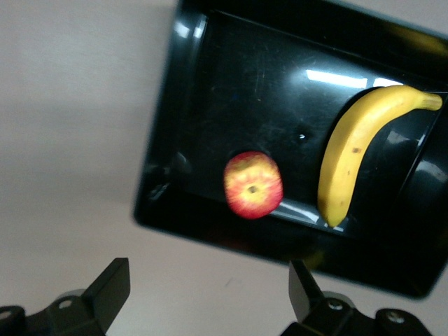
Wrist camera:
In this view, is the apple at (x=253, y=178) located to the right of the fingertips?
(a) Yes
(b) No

(a)

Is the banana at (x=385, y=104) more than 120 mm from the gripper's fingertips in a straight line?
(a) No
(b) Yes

(b)

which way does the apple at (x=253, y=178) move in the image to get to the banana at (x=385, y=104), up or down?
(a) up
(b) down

(a)

